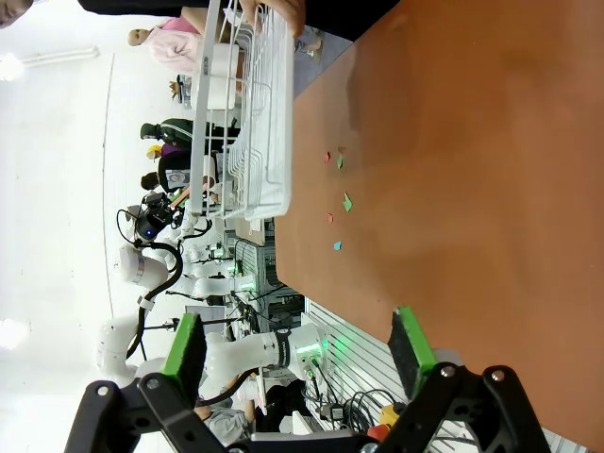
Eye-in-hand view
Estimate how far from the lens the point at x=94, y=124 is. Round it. about 320 cm
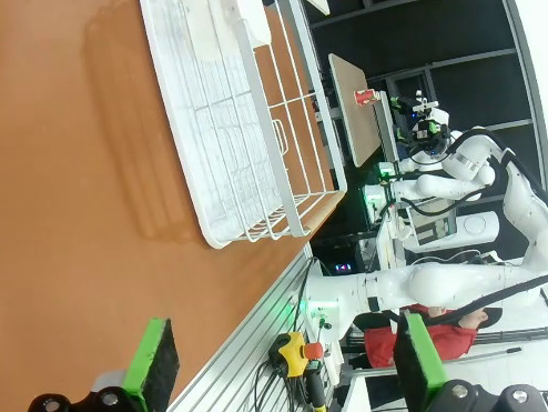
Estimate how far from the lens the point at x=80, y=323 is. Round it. about 33 cm
